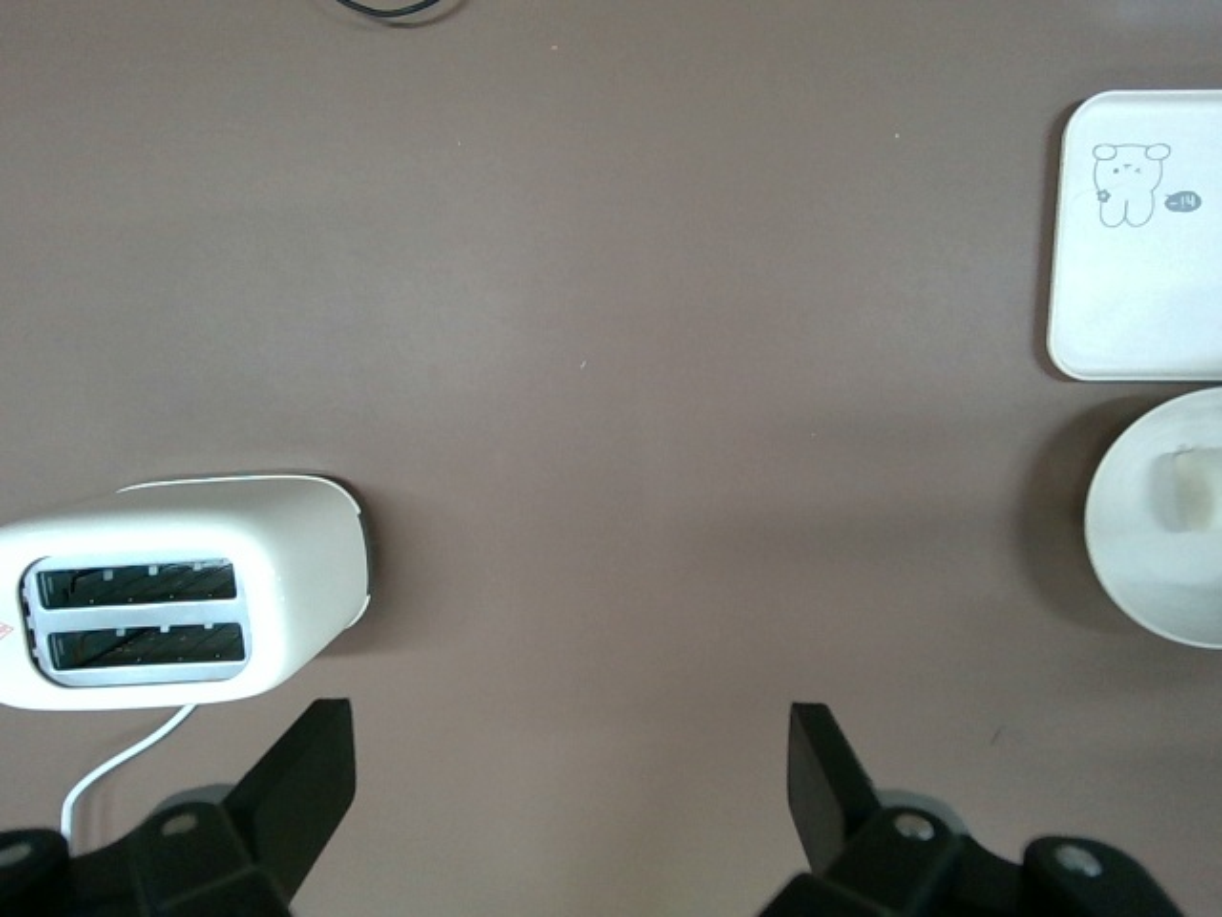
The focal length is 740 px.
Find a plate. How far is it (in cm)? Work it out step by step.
Pixel: (1148, 556)
Edges: (1153, 409), (1153, 633)
Size in the image = 633 - 409 = 224 px
True size ~ 18.5 cm
Depth = focal length * true size / size in the image = 740 * 18.5 / 224 = 61.1 cm
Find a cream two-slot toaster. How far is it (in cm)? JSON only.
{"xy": [182, 587], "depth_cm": 49.6}
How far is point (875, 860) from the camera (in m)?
0.097
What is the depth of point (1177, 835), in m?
0.658
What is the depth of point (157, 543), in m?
0.468
